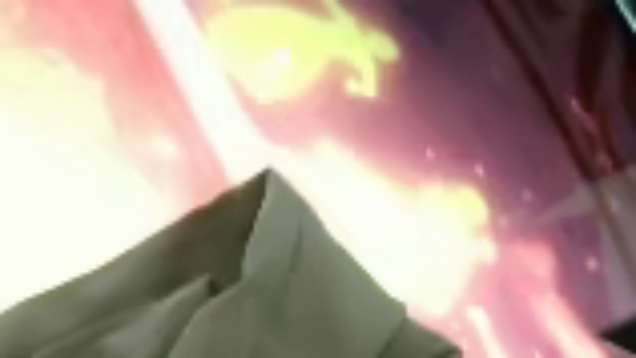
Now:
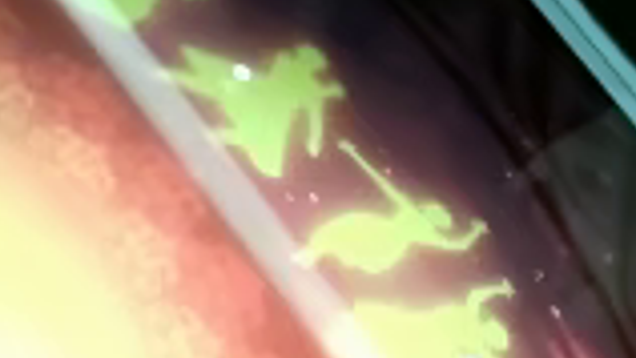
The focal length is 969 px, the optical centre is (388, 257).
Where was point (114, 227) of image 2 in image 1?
[98, 183]
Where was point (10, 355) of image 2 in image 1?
out of view
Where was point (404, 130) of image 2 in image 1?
[469, 127]
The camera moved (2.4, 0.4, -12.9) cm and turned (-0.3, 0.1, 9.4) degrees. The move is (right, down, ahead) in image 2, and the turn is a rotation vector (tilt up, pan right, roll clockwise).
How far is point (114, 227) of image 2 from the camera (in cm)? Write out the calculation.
Same point in image 1: (98, 183)
Lens distortion: small
Without the rotation = (98, 183) rotated by (0.3, -0.1, -9.4) degrees = (87, 226)
Disparity in x = 87 - 114 = -27 px
Pixels from centre = 87 - 388 = -301 px
Depth = (focal length · move right - pixels from centre · move ahead) / disparity = (969 · 2.4 - (-301) · (-12.9)) / (-27) = (2325.6 - 3882.9) / (-27) = -1557.3 / (-27) = 57.7 cm
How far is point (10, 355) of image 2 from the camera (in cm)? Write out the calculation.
Same point in image 1: out of view, so can't triangulate
Depth ≈ 49.8 cm
